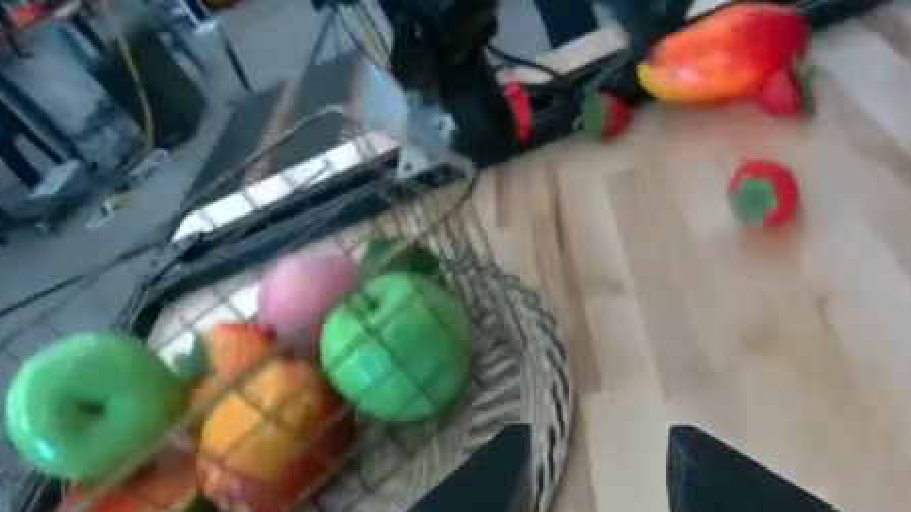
How far ahead along the tool axis is the orange-red toy pepper seen at x=723, y=53 from the TCP?
403 mm.
What is the two-direction offset between the gripper axis and the orange-red toy pepper seen at x=723, y=53?
Right 116 mm, up 88 mm.
